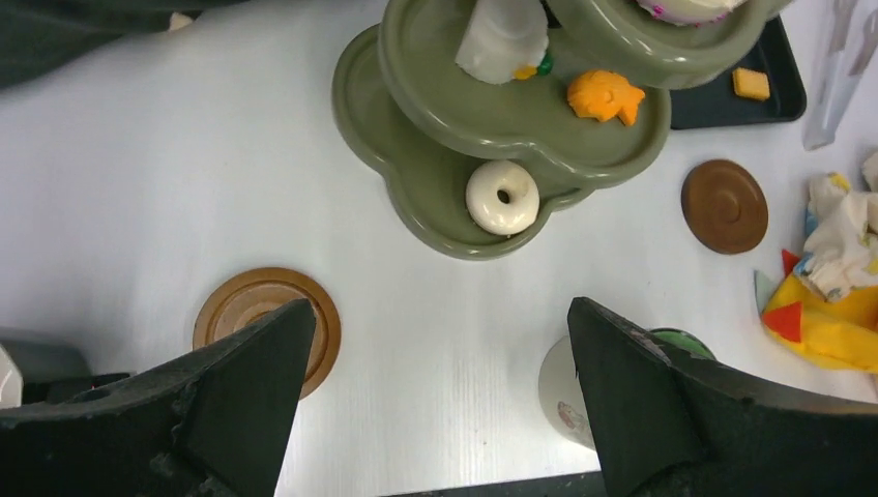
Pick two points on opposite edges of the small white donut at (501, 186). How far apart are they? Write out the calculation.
Physical span: about 6.7 cm
Opposite edges: (466, 198), (538, 198)
Apparent span = 538 - 466 = 72 px
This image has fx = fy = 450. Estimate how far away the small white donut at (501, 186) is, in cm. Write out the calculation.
Depth = focal length * physical span / apparent span = 450 * 6.7 / 72 = 41.9 cm
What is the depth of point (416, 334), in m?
0.388
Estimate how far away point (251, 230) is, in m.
0.369
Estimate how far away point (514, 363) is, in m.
0.405
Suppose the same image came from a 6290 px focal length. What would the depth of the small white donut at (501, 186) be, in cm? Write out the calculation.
Depth = focal length * physical span / apparent span = 6290 * 6.7 / 72 = 585.3 cm
